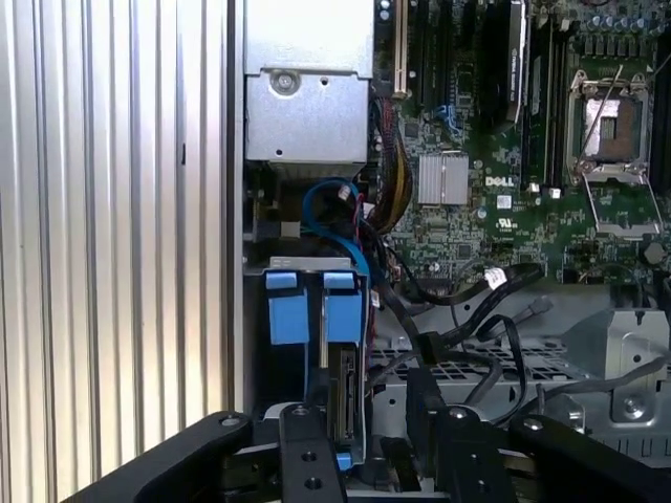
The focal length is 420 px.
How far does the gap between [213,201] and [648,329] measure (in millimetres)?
365

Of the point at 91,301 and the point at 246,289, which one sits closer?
the point at 246,289

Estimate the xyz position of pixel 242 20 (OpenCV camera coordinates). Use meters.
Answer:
(-0.046, -0.117, 0.203)

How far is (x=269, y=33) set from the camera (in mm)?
206

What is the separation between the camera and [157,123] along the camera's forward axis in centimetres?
36.8

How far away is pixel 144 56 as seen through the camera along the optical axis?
362 mm

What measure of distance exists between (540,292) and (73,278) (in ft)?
1.399

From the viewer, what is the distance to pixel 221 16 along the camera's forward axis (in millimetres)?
365

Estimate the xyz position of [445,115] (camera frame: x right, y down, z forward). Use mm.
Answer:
(92, -120, 351)

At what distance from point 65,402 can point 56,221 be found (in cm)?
16.5

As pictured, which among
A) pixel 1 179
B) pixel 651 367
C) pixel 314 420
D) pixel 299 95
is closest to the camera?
pixel 314 420

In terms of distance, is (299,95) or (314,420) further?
(299,95)

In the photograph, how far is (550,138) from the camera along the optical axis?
34.7 centimetres

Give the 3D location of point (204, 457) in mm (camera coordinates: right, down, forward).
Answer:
(-30, 46, 94)

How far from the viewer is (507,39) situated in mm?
294

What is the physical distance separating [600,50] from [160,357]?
0.480 metres

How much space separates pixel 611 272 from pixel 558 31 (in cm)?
21.9

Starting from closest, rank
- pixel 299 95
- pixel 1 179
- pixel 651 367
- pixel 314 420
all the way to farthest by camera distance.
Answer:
pixel 314 420 → pixel 299 95 → pixel 651 367 → pixel 1 179

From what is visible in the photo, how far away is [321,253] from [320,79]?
4.43 inches

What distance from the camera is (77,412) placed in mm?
377

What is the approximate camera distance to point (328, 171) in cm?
24.2

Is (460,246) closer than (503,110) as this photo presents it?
No

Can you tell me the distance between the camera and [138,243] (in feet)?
1.220
